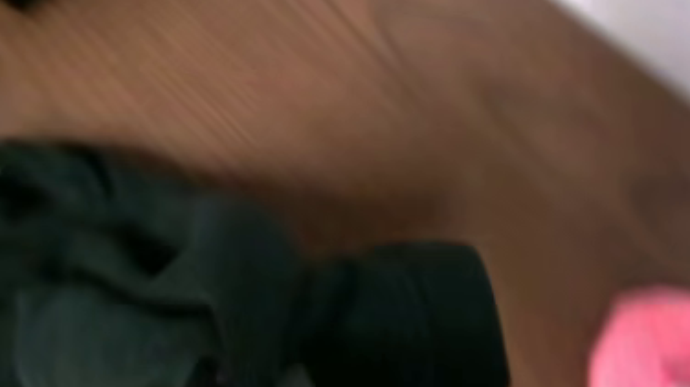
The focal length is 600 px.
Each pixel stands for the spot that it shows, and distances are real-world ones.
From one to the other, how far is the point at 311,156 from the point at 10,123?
23.1cm

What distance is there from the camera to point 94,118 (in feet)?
1.41

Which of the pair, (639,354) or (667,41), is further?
(667,41)

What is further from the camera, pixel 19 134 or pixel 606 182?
pixel 606 182

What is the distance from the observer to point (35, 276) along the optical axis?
37.3 cm

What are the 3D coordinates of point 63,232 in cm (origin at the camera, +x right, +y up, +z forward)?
(-19.4, -2.7, 38.9)

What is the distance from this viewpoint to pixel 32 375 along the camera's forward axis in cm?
34.7

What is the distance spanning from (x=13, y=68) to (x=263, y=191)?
8.62 inches

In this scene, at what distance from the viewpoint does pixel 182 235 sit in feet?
1.32

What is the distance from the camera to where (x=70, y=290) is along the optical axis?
363mm

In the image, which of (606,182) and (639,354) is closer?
(639,354)

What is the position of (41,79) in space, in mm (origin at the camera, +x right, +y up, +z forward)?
(-236, 88, 429)

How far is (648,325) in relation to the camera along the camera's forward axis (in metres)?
0.45

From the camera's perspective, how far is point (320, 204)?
44.6 cm

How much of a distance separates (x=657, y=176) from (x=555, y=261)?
0.358 ft

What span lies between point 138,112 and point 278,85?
0.362 feet

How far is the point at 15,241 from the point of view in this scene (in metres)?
0.38

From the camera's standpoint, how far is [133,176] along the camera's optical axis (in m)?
0.42

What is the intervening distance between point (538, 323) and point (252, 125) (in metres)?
0.25

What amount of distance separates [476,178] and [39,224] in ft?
1.05

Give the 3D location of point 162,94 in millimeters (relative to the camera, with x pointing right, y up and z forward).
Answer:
(-141, 77, 444)
